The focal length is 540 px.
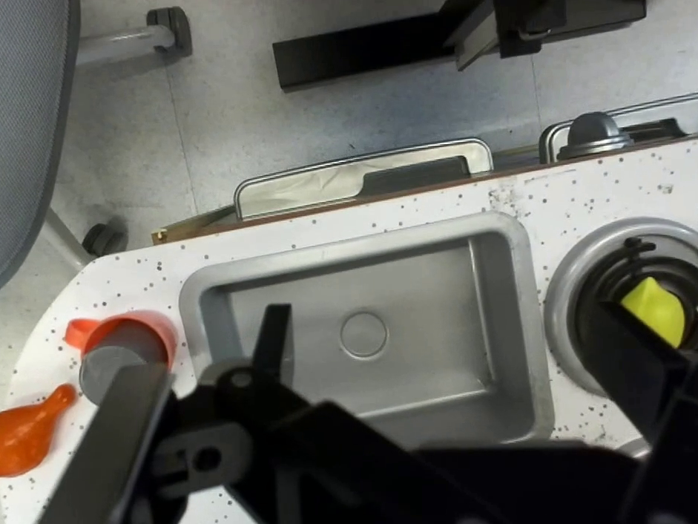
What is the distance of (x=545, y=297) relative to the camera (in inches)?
15.14

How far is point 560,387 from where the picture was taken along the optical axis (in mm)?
389

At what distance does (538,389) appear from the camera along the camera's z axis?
1.281 ft

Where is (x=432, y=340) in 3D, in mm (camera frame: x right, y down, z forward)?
(70, 66, 458)

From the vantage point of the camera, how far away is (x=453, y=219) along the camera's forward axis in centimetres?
37.3

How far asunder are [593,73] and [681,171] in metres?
0.610

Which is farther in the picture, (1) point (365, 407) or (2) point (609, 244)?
(1) point (365, 407)

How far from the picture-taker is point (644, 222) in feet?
1.221

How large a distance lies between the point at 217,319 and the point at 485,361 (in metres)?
0.223

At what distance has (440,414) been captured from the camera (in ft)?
1.461

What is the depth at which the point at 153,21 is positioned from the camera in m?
0.838

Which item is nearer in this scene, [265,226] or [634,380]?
[634,380]

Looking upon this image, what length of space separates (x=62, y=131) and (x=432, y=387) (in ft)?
1.312

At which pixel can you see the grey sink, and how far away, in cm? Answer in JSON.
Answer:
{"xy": [394, 289], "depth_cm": 45.4}

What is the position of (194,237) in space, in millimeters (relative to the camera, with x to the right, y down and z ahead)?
(-108, -17, 380)

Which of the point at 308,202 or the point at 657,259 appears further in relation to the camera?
the point at 308,202

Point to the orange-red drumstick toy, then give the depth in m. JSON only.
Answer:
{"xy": [21, 436], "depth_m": 0.364}

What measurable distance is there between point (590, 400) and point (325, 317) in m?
0.211

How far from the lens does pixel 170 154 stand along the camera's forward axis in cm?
89.7
